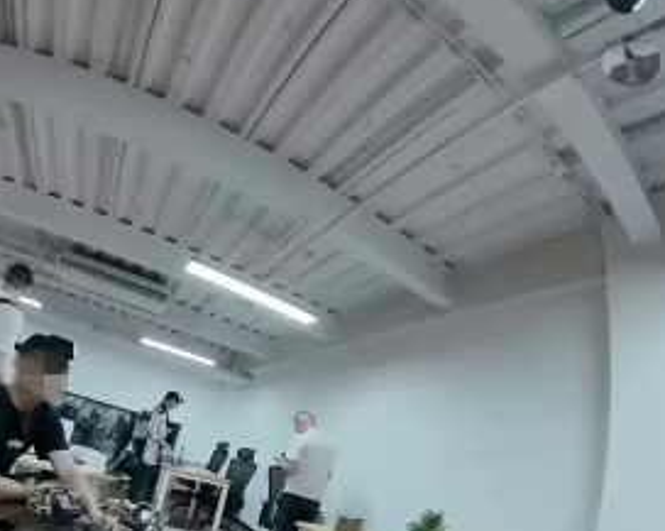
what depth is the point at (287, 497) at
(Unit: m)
2.58 m

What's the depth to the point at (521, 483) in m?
1.92 m

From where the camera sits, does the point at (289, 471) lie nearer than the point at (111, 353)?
yep

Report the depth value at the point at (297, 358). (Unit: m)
4.83 m

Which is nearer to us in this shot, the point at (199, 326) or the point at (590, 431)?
the point at (590, 431)

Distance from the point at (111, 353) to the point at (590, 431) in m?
5.47 m

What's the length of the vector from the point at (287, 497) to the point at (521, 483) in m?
1.81 m

